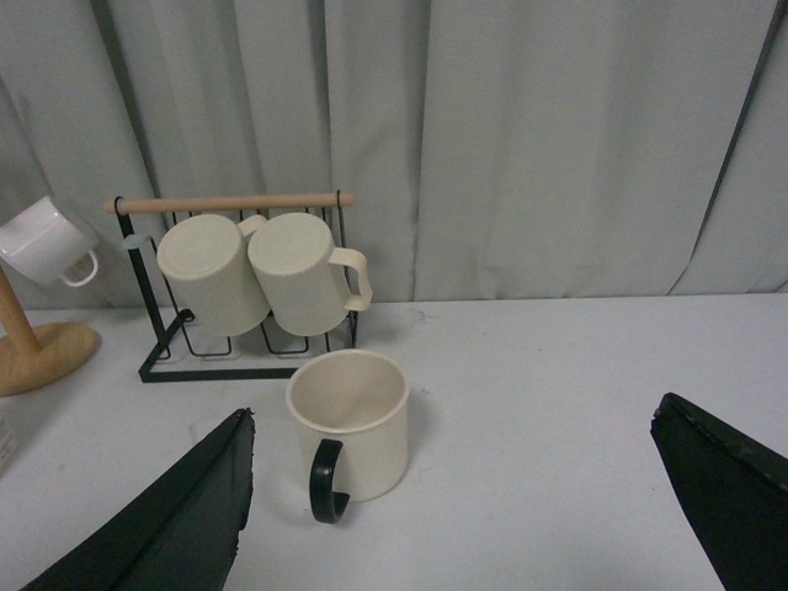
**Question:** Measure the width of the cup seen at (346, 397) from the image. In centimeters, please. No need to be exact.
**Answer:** 8 centimeters

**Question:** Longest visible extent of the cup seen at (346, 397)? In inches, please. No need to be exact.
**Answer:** 5 inches

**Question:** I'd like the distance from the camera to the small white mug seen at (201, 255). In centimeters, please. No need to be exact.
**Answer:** 42 centimeters

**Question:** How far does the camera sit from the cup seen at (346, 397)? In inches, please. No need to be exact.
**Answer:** 17 inches

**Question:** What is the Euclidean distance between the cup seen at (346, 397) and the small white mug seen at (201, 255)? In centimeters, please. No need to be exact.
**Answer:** 18 centimeters

